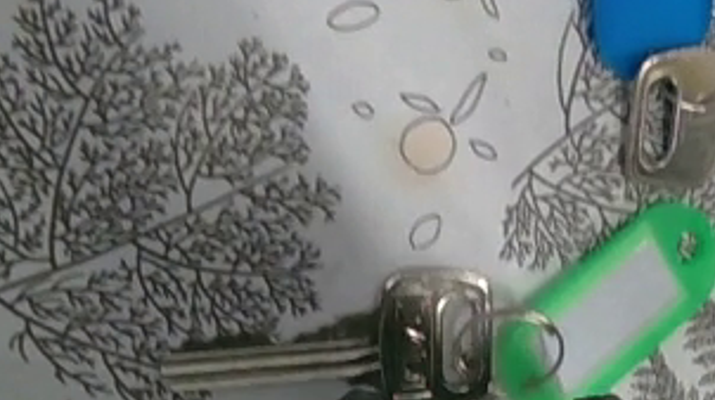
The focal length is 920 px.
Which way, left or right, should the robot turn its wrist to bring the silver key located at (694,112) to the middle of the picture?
Right
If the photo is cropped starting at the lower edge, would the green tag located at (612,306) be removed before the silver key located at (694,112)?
Yes
